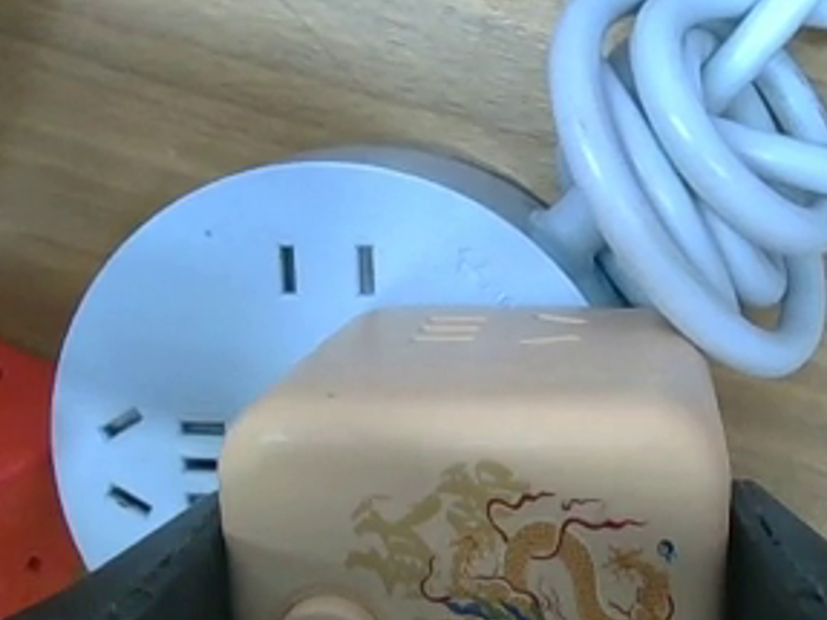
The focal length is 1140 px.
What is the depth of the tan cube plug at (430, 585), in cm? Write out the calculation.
Actual span: about 5.3 cm
Endpoints: (234, 585), (721, 585)
Span in the image = 721 - 234 = 487 px
Depth = focal length * actual span / span in the image = 1140 * 5.3 / 487 = 12.4 cm
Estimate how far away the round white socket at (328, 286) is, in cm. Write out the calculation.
Actual span: about 8.8 cm
Endpoints: (52, 426), (520, 189)
Span in the image = sqrt((520 - 52)^2 + (426 - 189)^2) = 525 px
Depth = focal length * actual span / span in the image = 1140 * 8.8 / 525 = 19.1 cm
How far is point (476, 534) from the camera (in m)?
0.12
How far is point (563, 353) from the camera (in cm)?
14.0
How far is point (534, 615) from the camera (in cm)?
12.2
